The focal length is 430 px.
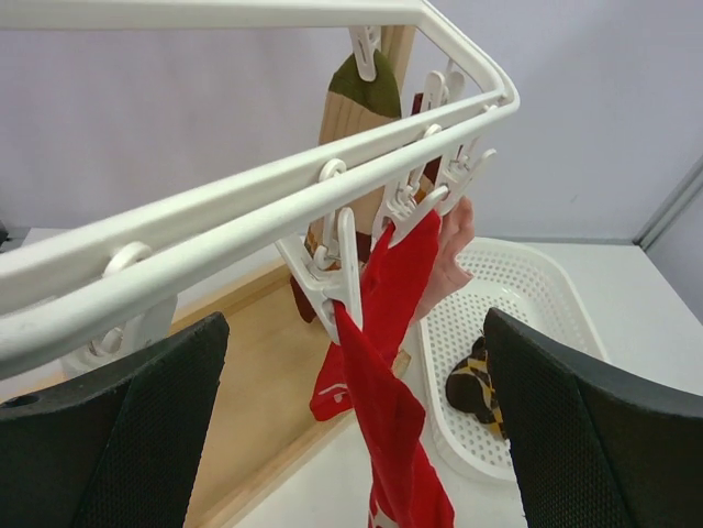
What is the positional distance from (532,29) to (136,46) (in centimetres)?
50.0

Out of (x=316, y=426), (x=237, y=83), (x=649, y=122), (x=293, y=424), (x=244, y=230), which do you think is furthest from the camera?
(x=649, y=122)

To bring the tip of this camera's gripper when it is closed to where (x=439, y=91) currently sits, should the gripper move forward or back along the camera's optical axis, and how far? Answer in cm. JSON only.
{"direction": "forward", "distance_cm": 12.1}

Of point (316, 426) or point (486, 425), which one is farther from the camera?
point (486, 425)

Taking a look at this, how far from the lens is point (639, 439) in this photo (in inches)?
2.68

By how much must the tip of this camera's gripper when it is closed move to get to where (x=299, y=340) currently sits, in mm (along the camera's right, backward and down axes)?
(-78, -436, 83)

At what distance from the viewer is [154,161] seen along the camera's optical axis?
2.034ft

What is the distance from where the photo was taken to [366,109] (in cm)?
33.7

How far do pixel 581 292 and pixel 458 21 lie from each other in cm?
48.9

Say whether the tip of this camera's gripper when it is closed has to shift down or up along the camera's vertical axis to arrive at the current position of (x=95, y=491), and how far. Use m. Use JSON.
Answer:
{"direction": "down", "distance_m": 0.021}

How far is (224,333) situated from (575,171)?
75.5 centimetres

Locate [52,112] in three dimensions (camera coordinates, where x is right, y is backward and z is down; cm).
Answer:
(-39.7, -55.1, -19.8)

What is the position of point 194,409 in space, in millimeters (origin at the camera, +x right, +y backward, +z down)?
(-46, -120, 40)

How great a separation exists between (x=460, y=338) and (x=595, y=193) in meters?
0.407

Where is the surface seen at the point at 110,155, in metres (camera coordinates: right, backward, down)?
(-0.351, -0.604, -0.156)

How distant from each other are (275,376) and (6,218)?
0.497m

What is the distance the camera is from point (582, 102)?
0.648 m

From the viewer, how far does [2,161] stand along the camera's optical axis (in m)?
0.590

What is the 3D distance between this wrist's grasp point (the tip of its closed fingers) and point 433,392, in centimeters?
35.5

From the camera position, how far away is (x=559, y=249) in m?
0.820

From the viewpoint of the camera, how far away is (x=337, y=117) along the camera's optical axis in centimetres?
35.3

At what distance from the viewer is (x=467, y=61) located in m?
0.257

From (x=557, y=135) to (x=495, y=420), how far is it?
0.455 m

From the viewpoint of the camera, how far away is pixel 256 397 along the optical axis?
1.708 ft

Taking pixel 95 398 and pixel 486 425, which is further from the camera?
pixel 486 425

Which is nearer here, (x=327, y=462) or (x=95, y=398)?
(x=95, y=398)

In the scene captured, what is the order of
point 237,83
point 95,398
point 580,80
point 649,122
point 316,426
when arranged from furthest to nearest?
1. point 649,122
2. point 580,80
3. point 237,83
4. point 316,426
5. point 95,398
